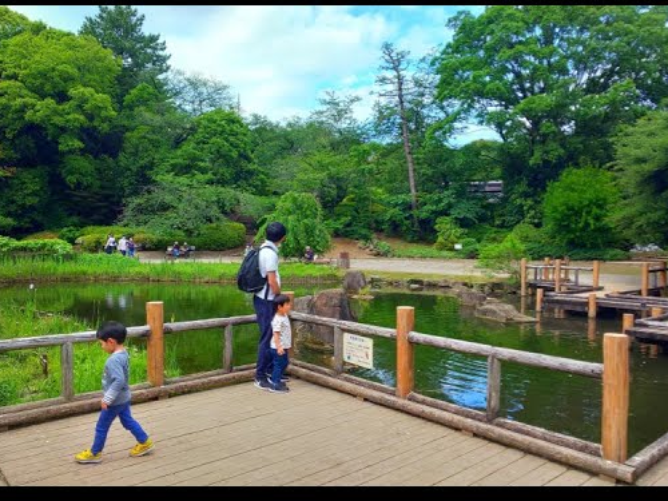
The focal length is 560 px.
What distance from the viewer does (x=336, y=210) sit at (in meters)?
32.2

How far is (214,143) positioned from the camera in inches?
1243

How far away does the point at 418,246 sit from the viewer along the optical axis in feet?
103

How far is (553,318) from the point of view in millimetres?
14899

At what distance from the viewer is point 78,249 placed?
2533cm

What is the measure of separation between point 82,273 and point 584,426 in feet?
56.4

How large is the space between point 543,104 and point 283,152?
17.3 meters

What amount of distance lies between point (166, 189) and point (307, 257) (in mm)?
9333

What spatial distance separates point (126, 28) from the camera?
38.1 meters

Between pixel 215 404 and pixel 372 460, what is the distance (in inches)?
69.4

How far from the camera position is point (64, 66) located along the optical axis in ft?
93.8

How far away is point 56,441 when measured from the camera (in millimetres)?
3966

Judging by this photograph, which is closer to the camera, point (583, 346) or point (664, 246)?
point (583, 346)

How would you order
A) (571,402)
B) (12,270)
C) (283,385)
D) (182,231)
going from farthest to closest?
1. (182,231)
2. (12,270)
3. (571,402)
4. (283,385)

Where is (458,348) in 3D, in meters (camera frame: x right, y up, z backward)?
(0.99, -0.77, -4.46)

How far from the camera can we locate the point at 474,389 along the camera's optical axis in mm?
8477

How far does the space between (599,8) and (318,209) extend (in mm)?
18844

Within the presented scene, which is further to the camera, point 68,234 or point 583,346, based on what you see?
point 68,234

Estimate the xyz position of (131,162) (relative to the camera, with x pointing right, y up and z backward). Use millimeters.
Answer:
(-11504, 5011, -31306)

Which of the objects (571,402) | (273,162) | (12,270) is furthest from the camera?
(273,162)

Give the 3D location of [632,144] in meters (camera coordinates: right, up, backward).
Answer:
(9.20, 3.26, -17.51)

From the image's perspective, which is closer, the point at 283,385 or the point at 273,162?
the point at 283,385

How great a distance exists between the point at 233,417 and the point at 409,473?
166 centimetres
